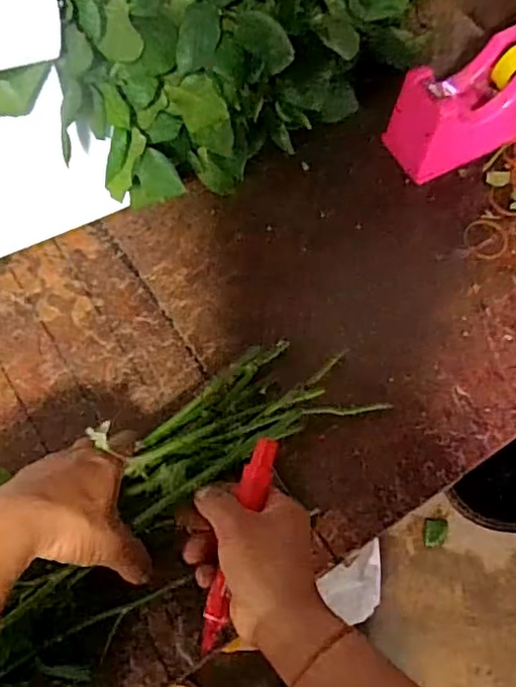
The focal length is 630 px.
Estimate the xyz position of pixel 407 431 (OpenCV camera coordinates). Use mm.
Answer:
(129, 76, 540)

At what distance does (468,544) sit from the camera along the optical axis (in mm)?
1258

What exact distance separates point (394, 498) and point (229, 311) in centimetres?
22.1

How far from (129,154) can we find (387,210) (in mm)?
262

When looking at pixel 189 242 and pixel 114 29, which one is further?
pixel 189 242

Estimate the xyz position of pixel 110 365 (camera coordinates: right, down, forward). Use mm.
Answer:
(-131, 20, 556)

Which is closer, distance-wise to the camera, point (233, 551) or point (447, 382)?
point (233, 551)

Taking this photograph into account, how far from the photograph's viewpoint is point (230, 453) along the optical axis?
484 mm

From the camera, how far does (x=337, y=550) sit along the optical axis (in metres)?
0.500

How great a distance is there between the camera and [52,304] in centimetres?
57.7

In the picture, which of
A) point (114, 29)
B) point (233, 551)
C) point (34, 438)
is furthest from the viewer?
point (34, 438)

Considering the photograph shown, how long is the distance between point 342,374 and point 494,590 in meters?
0.907

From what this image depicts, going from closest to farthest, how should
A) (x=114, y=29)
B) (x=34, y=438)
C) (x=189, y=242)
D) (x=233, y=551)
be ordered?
1. (x=233, y=551)
2. (x=114, y=29)
3. (x=34, y=438)
4. (x=189, y=242)

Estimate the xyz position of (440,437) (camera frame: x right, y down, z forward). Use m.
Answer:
(0.157, 0.081, 0.538)

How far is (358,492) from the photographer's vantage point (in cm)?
51.9

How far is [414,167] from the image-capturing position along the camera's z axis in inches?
24.73

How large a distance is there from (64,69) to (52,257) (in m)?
0.198

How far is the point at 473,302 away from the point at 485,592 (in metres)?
0.873

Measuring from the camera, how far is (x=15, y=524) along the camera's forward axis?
35.0 cm

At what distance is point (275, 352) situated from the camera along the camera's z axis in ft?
1.806

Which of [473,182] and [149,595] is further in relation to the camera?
[473,182]

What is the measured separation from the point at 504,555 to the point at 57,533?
1105mm

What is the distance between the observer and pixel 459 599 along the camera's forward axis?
123.2 cm
